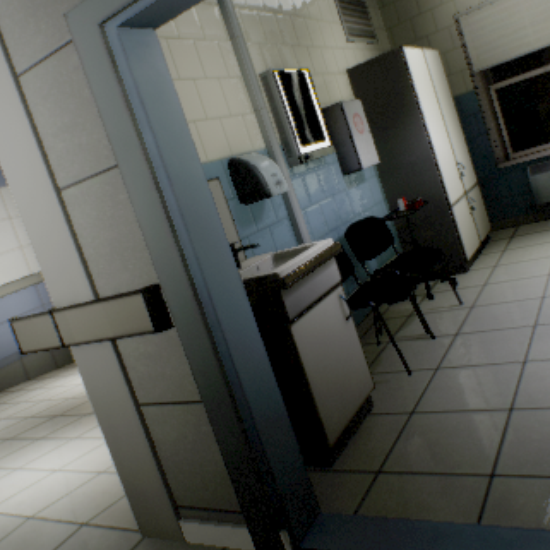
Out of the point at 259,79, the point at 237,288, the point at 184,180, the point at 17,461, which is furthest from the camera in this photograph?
the point at 17,461

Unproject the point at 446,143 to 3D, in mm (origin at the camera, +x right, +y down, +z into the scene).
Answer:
(1650, -1288, 5151)

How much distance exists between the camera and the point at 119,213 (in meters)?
2.14

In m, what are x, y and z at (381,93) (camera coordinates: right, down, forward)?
(0.97, -1.67, 4.85)

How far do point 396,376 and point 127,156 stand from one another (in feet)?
7.22

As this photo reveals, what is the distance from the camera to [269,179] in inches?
129

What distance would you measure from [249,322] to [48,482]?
2431mm

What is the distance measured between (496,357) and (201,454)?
1.83 m

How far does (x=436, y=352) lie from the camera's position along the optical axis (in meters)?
3.57

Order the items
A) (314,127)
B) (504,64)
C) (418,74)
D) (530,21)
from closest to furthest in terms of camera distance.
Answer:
(314,127) → (418,74) → (530,21) → (504,64)

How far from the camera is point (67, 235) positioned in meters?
2.30

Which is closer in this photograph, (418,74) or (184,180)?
(184,180)

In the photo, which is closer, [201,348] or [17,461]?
[201,348]

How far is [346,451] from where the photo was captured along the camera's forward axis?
9.18ft

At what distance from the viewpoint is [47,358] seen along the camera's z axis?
29.2 feet

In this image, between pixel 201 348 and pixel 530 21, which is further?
pixel 530 21

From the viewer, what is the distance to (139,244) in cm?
213

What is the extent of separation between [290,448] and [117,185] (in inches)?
48.8

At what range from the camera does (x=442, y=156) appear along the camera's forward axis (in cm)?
497

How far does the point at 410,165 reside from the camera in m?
4.94

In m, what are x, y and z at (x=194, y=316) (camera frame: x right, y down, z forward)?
(-0.30, 0.14, 2.07)

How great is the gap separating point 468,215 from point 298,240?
2300 millimetres

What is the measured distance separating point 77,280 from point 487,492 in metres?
1.85
